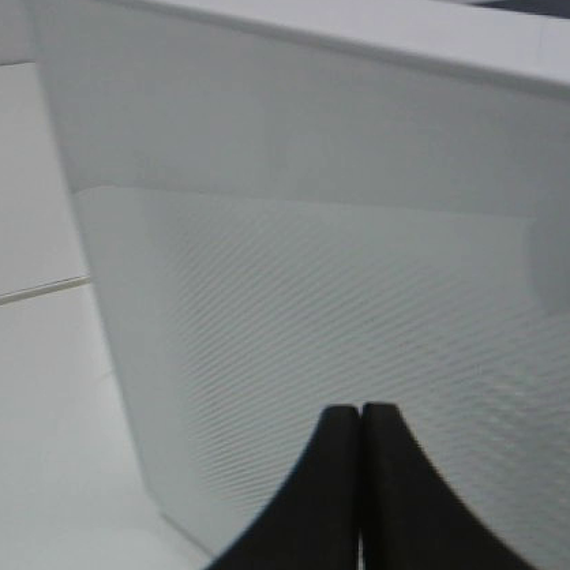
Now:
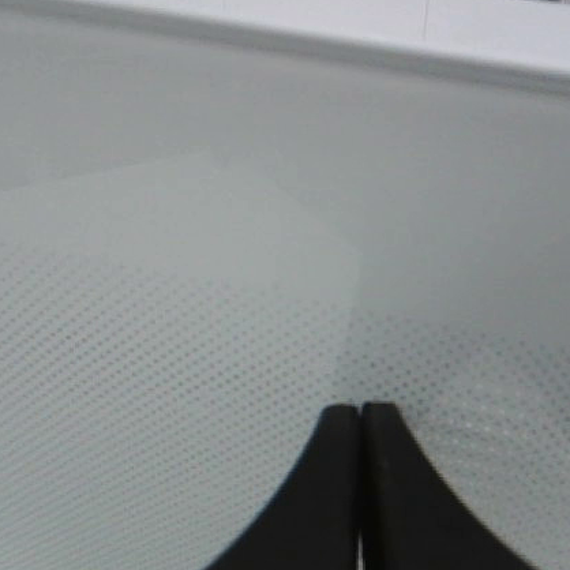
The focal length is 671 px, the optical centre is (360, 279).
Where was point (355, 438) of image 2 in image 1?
on the gripper
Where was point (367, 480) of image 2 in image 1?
on the gripper
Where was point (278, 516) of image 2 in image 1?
on the gripper
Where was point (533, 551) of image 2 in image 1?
out of view
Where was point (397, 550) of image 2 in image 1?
on the gripper
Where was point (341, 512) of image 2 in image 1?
on the gripper
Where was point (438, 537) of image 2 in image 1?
on the gripper
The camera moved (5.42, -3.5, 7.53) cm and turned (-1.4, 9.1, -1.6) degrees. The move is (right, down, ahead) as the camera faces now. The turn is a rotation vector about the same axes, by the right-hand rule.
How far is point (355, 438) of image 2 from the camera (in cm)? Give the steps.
Same point in image 1: it moves with the camera, so can't triangulate
Estimated depth ≈ 10.2 cm
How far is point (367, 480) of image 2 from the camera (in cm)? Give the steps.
Same point in image 1: it moves with the camera, so can't triangulate
Estimated depth ≈ 9.7 cm
